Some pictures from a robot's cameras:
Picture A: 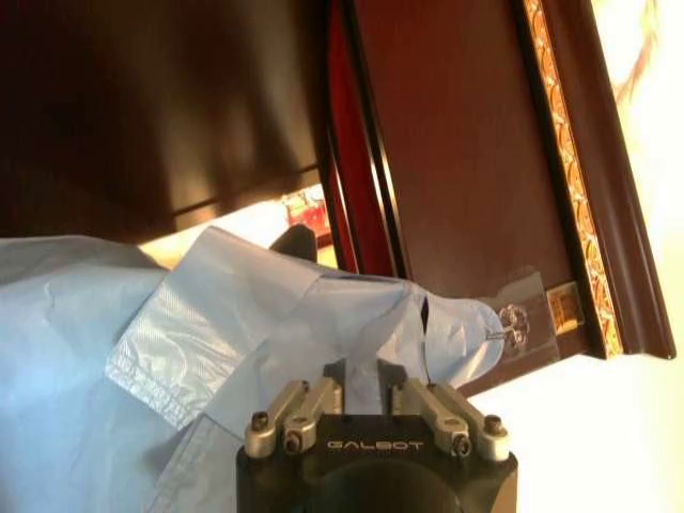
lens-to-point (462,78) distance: 27.2 centimetres.
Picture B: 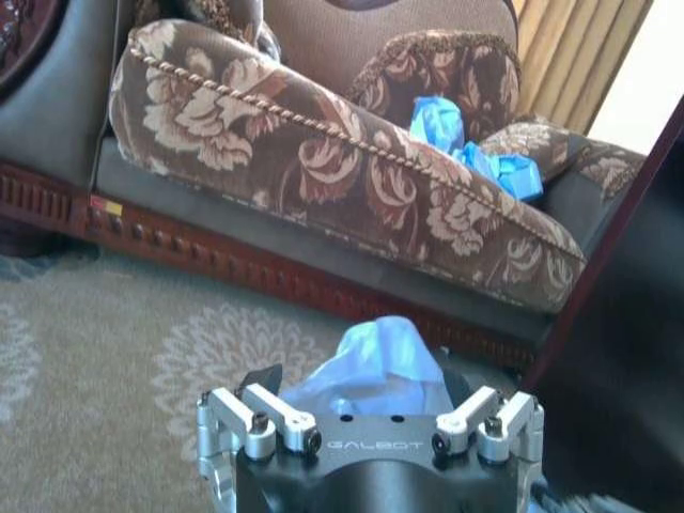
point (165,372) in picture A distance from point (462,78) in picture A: 26.5 centimetres.
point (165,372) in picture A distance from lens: 21.6 centimetres.
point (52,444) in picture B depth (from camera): 50.4 centimetres.
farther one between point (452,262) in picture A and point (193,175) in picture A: Point (193,175) in picture A.
